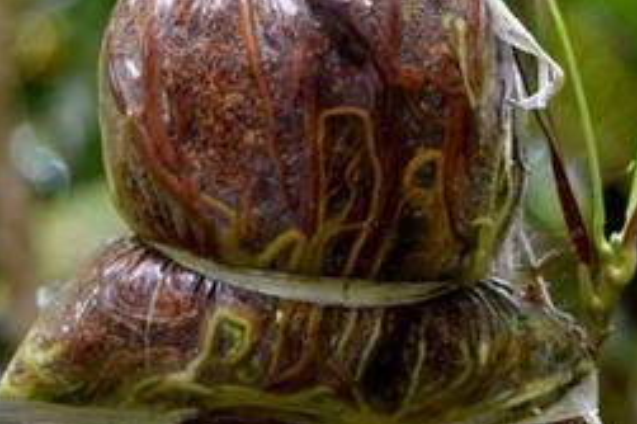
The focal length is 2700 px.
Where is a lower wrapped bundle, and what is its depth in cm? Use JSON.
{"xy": [288, 356], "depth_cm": 54.2}
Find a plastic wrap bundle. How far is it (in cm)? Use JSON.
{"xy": [293, 133], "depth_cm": 54.4}
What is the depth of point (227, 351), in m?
0.543
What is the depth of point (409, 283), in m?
0.558
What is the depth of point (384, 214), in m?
0.547
